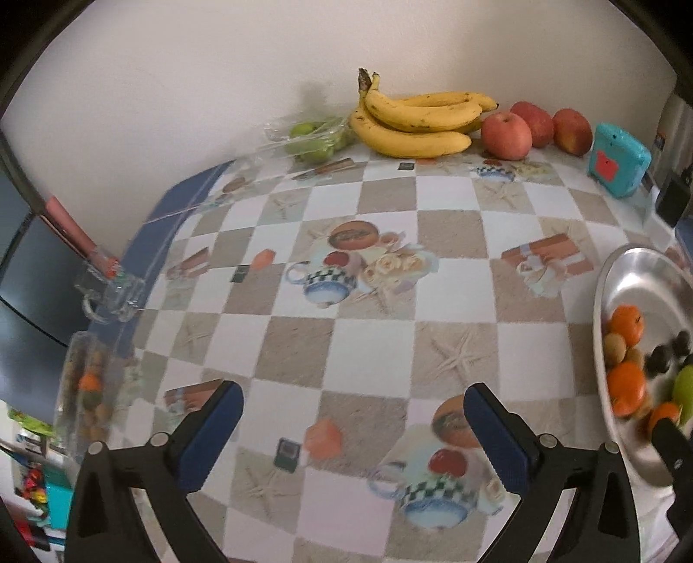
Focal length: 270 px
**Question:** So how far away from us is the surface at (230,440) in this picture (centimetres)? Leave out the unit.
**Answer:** 18.9

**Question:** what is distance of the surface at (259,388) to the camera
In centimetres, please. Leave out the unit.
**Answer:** 20.8

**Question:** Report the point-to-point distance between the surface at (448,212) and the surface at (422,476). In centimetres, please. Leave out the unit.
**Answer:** 23.4

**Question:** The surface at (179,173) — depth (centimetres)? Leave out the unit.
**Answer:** 52.7

